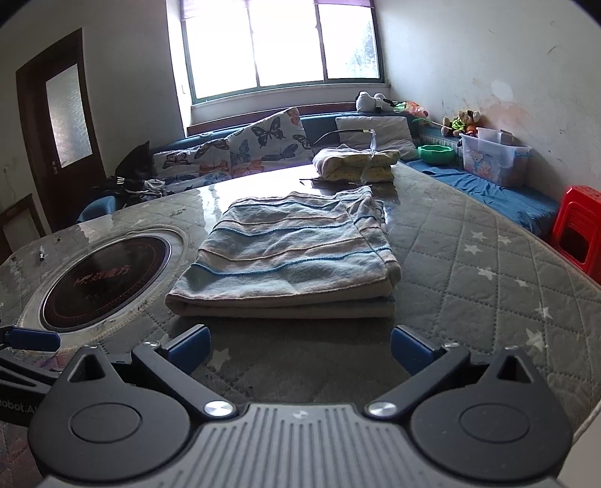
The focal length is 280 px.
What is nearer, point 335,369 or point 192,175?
point 335,369

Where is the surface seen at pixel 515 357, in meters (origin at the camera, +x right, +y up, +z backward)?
(0.068, -0.031, -0.065)

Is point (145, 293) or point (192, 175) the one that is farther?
point (192, 175)

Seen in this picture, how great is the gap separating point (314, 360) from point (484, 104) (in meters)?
2.081

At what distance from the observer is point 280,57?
2.303 metres

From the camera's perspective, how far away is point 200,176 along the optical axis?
1768 millimetres

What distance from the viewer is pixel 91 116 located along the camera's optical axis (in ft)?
5.144

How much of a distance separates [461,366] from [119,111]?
2.475m

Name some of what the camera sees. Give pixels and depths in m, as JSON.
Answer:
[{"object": "tabletop", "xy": [470, 270], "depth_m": 0.243}, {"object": "folded towel", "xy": [289, 259], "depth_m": 0.253}]

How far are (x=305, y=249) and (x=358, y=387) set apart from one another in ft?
0.448

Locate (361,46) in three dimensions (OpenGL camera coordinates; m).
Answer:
(0.659, 2.326, -2.335)

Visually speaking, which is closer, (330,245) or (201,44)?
(330,245)

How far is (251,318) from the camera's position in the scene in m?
0.229

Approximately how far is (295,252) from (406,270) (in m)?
0.110

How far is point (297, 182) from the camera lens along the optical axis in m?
0.542

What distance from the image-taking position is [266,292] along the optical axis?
0.218 m

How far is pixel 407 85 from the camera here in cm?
220.0

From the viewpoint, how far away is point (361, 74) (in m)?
2.509
